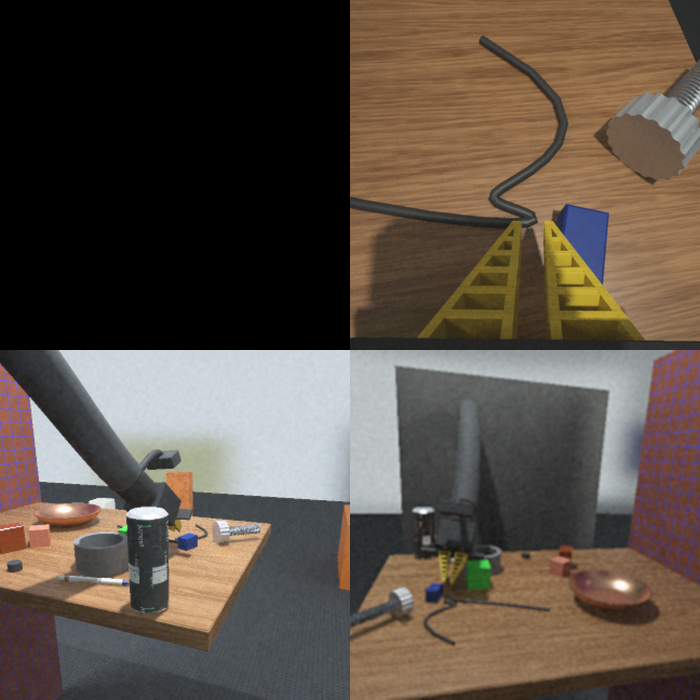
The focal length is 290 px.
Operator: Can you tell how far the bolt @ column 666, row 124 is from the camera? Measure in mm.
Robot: I'd estimate 140 mm.
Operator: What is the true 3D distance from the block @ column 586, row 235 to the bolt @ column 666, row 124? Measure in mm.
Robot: Roughly 68 mm in a straight line.
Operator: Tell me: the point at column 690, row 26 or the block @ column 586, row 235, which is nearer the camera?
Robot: The block @ column 586, row 235, it seems.
